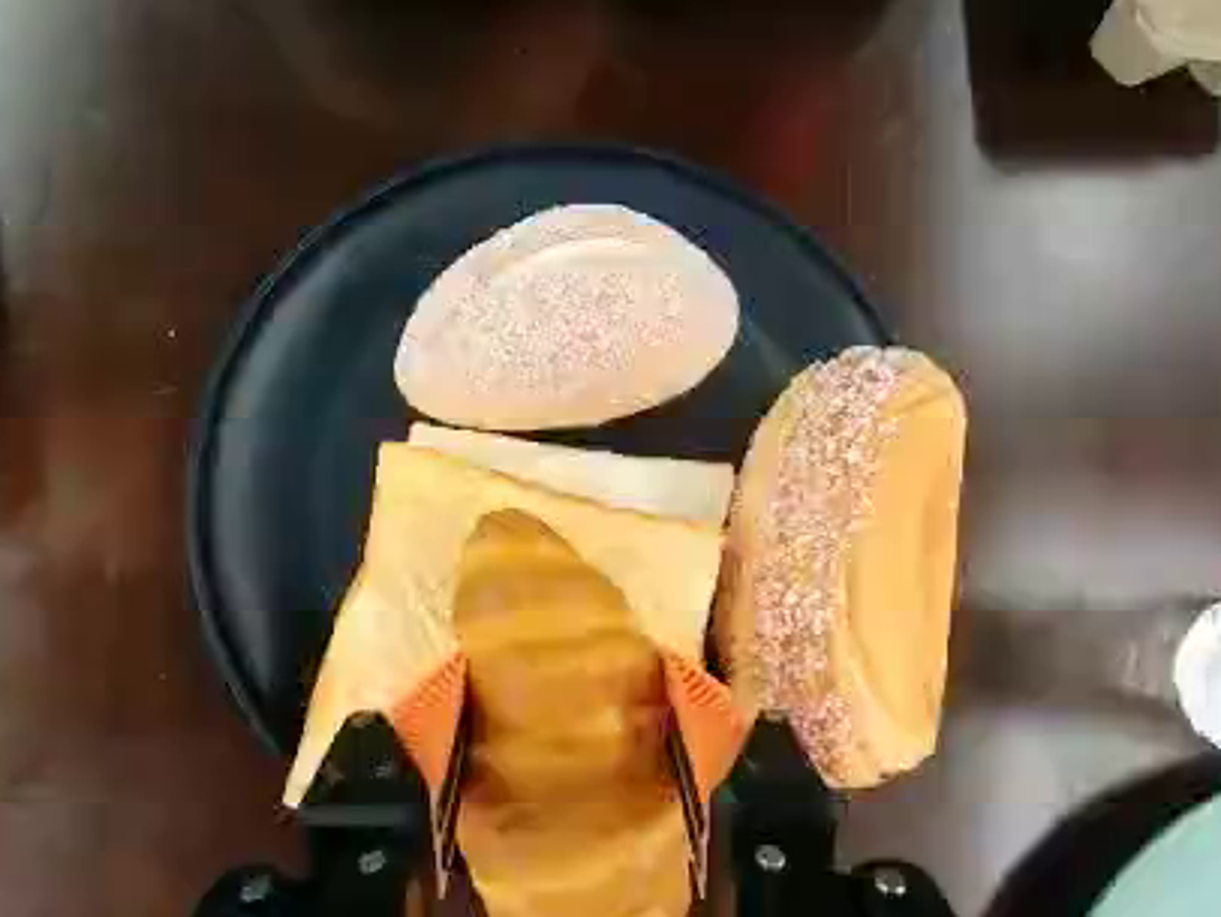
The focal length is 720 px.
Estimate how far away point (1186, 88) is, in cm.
30.5
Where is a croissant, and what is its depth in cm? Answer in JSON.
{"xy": [569, 819], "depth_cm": 16.5}
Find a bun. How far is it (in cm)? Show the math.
Pixel: (846, 548)
Endpoints: (726, 555), (953, 577)
Apparent size = sqrt((953 - 726)^2 + (577 - 555)^2) = 228 px
Physical size: about 7.0 cm
Depth = focal length * physical size / apparent size = 720 * 7.0 / 228 = 22.1 cm
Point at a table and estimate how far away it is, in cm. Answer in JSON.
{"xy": [31, 846], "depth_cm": 22.5}
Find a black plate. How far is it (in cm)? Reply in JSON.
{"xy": [254, 437], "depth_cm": 23.9}
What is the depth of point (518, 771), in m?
0.166
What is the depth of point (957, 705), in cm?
26.4
